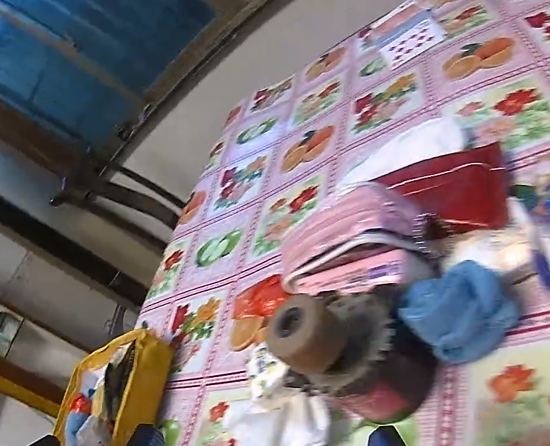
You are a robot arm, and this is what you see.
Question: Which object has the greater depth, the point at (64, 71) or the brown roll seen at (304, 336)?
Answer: the point at (64, 71)

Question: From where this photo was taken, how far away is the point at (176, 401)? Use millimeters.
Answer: 380 millimetres

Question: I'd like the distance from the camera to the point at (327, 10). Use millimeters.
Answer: 1269 millimetres

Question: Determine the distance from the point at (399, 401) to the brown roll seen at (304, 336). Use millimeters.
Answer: 71 millimetres

